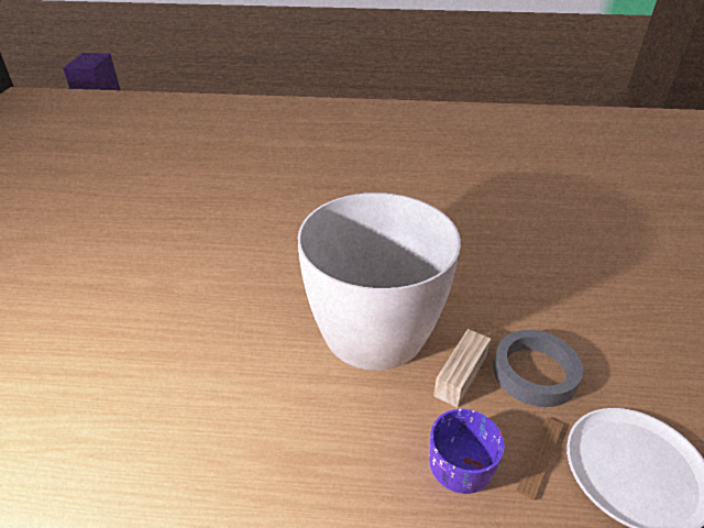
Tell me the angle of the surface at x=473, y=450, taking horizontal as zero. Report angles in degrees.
0
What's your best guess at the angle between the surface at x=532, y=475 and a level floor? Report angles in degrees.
0
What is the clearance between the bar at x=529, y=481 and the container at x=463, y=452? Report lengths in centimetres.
2.5
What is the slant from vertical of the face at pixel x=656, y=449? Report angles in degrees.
90
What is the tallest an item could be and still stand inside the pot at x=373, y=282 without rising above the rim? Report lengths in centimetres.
15.2
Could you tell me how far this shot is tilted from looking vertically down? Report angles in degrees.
51
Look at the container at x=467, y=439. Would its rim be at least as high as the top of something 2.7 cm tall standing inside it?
Yes
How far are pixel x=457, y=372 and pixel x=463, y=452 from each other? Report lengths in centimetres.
8.9
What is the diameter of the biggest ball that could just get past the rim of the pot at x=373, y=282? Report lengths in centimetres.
18.0
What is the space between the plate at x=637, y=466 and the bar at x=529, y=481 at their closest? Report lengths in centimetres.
1.0
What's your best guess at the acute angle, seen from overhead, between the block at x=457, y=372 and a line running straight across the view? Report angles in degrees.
58
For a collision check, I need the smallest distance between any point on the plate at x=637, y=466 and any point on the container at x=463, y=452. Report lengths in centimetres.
7.5
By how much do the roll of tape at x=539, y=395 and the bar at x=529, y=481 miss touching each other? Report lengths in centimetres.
1.7
